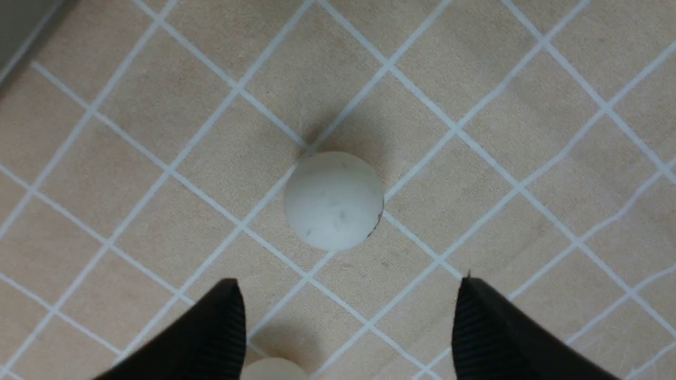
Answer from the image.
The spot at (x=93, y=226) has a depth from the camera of 215 mm.
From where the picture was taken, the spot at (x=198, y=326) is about 91 mm away.
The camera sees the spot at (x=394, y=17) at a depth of 185 mm.
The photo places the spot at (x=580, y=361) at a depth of 80 mm.
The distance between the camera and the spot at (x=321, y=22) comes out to 186 mm.
